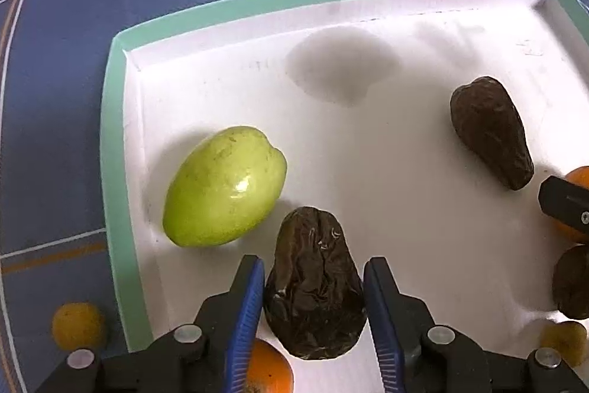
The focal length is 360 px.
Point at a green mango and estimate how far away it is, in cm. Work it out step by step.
Location: (224, 189)
Opposite edges: (169, 239), (271, 145)
Apparent size = √((271 - 169)² + (239 - 145)²) = 139 px
Actual size ≈ 5.2 cm
Distance = focal length × actual size / apparent size = 360 × 5.2 / 139 = 13.5 cm
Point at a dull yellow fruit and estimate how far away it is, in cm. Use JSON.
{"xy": [79, 325], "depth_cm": 11.7}
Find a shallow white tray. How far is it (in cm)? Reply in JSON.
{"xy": [422, 2], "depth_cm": 19.3}
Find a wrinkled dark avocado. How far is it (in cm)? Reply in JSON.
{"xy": [313, 286], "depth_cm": 11.1}
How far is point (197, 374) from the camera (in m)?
0.067
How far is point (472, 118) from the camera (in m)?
0.149
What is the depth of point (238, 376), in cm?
7.3
